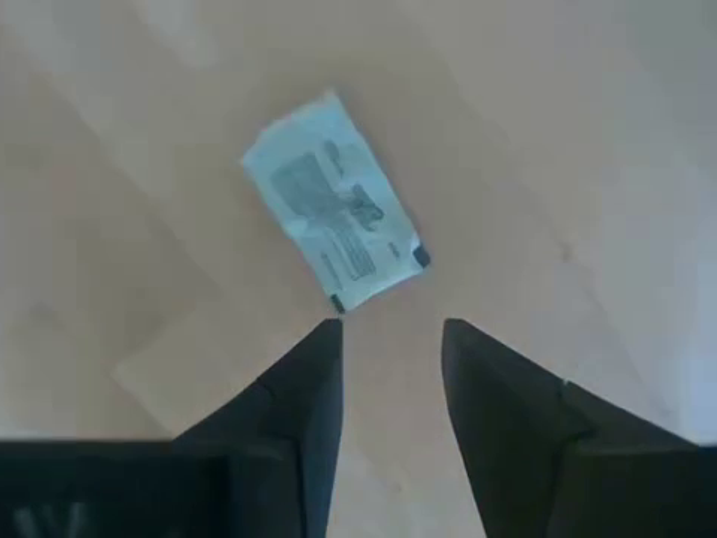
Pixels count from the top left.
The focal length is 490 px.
How wide does the hand have to open to take the pale green packet?
Around 0.034 metres.

Camera-to-pale green packet range?
Around 0.143 metres.

length the pale green packet please
Around 0.060 metres.

